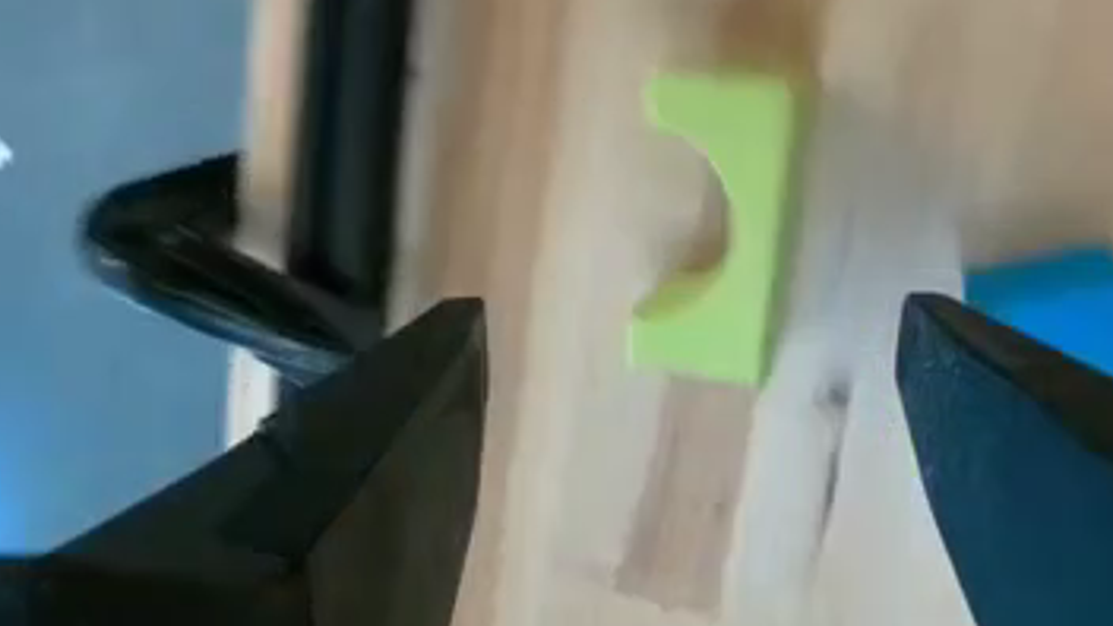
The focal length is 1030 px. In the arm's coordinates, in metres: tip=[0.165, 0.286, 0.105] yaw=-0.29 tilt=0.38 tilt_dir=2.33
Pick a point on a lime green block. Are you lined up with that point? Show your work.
Lime green block: pixel (703, 333)
Spot straight below the gripper: (845, 175)
Error right in the image ≈ -0.024 m
Error up in the image ≈ -0.029 m
Image right, in the arm's axes = (cos(yaw), sin(yaw)) = (cos(-0.29), sin(-0.29)) = (0.958, -0.286)
Image up, in the arm's axes = (-sin(yaw), cos(yaw)) = (0.286, 0.958)
Move = error right × image right + error up × image up = -0.024 × (0.958, -0.286) + (-0.029) × (0.286, 0.958) = (-0.031, -0.021) m
Goal = tip + move = (0.165, 0.286) + (-0.031, -0.021) = (0.134, 0.265) m
Length of the move = √((-0.031)² + (-0.021)²) = 0.037 m
Lined up (within 0.02 m)? 0.037 ≥ 0.02, so no
